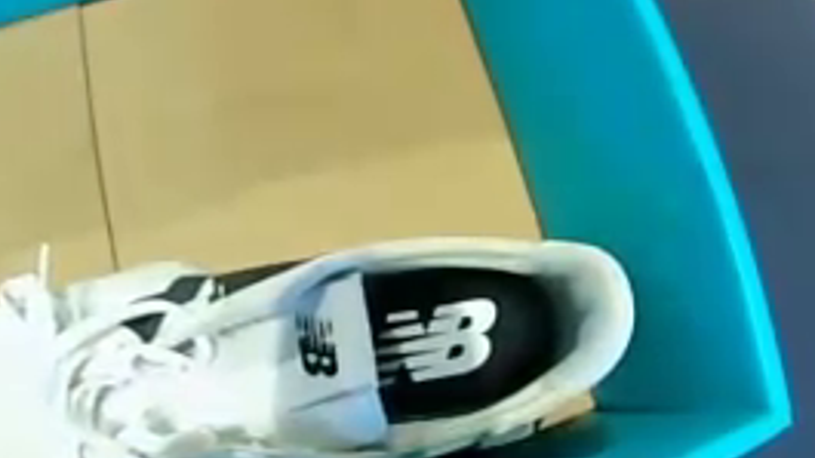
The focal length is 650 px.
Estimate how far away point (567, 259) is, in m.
0.205
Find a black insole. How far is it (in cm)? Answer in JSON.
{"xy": [465, 336], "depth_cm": 26.3}
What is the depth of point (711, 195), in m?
0.195
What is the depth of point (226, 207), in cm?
30.6
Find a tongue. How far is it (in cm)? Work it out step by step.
Position in the image: (299, 373)
Edge pixels: (283, 311), (308, 447)
Apparent size = sqrt((308 - 283)**2 + (447 - 311)**2) = 138 px
Actual size ~ 4.2 cm
Distance from the camera = focal length * actual size / apparent size = 650 * 4.2 / 138 = 19.8 cm
